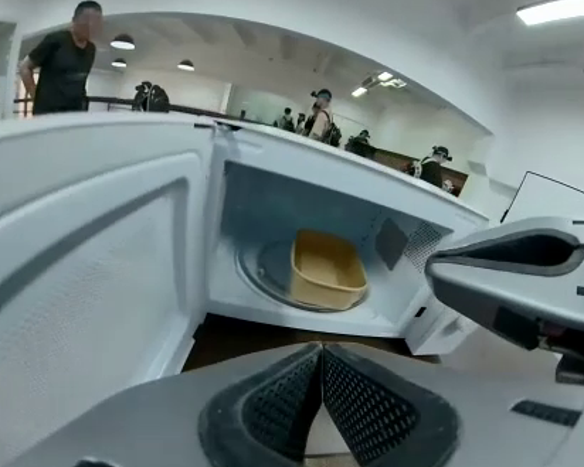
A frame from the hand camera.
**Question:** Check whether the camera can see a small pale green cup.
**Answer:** No.

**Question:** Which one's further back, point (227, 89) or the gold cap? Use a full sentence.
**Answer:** There isn't a gold cap in this view.

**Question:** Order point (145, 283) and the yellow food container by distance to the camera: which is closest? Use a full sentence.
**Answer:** When point (145, 283) and the yellow food container are compared by distance to the camera, the closer is point (145, 283).

